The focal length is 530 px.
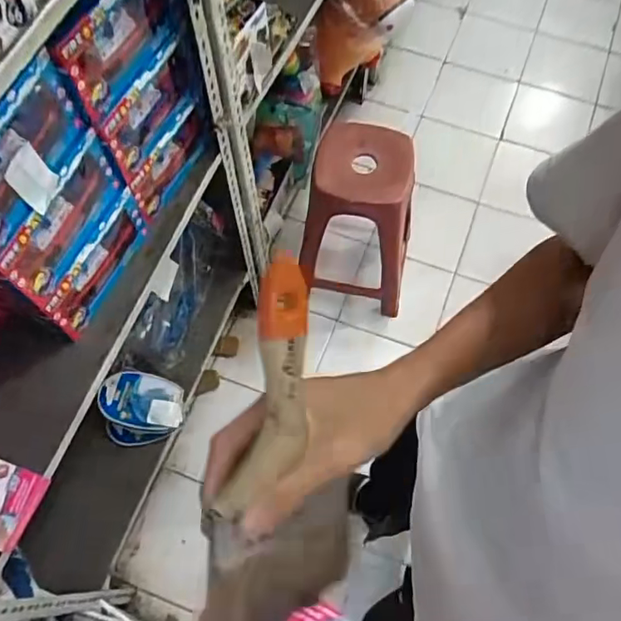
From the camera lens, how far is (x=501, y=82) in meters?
2.161

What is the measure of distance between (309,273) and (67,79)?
85.0 centimetres

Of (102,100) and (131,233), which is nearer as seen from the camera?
(102,100)

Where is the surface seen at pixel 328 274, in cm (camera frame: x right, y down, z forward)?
(6.6, -12.1, 188.7)

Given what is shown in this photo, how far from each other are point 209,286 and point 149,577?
0.771 m

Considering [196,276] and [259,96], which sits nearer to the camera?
[259,96]

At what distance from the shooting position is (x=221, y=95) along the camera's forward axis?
38.87 inches

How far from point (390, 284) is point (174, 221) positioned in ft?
2.597

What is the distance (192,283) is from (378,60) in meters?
1.154

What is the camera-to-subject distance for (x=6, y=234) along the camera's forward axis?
2.270 ft

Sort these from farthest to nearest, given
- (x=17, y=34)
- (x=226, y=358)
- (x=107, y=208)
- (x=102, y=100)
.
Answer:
(x=226, y=358) → (x=107, y=208) → (x=102, y=100) → (x=17, y=34)

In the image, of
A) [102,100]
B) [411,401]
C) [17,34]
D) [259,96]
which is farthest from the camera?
[259,96]

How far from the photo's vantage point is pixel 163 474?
4.685ft

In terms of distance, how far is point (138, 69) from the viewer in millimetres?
821

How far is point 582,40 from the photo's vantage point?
2.231 meters

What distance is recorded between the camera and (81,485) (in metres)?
1.273

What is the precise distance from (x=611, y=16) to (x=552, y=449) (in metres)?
2.650

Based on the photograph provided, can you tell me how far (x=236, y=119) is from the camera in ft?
3.476

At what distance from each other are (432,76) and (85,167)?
173.6 cm

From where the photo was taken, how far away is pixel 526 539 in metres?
0.301

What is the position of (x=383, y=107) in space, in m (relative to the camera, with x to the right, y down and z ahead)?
(0.280, -0.763, 2.080)

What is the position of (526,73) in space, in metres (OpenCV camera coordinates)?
(0.846, -0.918, 2.127)

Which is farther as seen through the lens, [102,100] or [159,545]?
[159,545]
